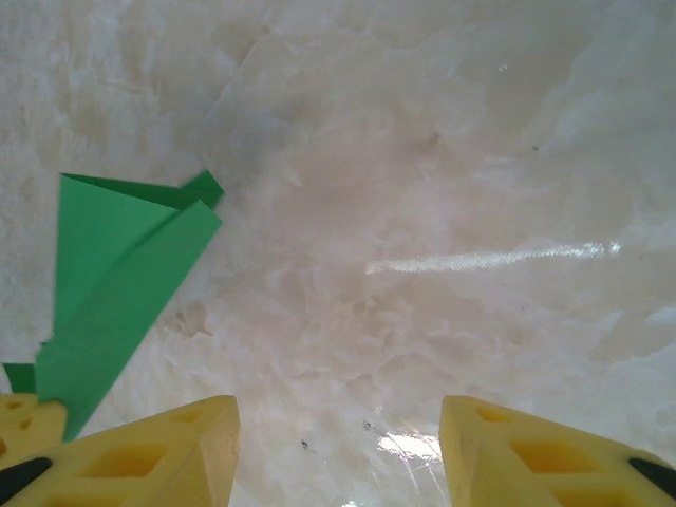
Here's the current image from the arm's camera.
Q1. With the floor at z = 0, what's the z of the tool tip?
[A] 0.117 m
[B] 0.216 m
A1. [A] 0.117 m

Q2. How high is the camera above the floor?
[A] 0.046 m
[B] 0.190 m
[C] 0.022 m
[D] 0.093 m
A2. [B] 0.190 m

